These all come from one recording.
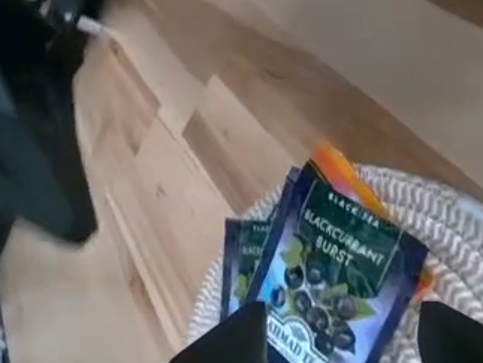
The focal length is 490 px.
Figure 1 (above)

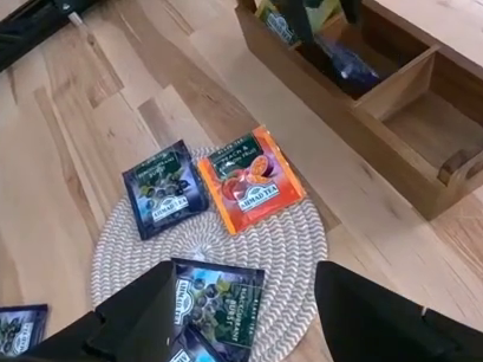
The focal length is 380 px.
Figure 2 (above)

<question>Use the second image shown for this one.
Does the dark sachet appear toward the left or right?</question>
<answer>left</answer>
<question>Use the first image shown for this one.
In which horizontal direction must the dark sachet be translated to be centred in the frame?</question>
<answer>left</answer>
